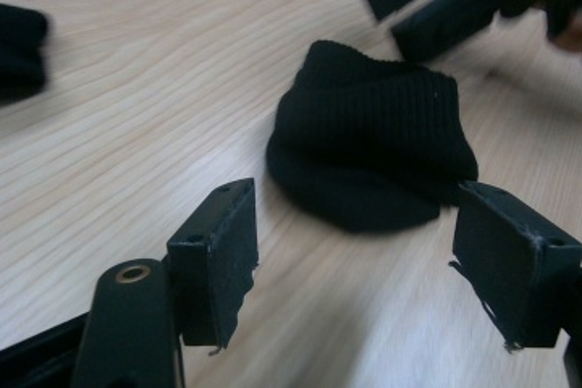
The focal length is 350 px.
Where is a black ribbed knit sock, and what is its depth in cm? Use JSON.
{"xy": [371, 157], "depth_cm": 14.9}
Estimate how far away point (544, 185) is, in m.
0.19
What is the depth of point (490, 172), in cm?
18.9
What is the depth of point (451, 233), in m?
0.16
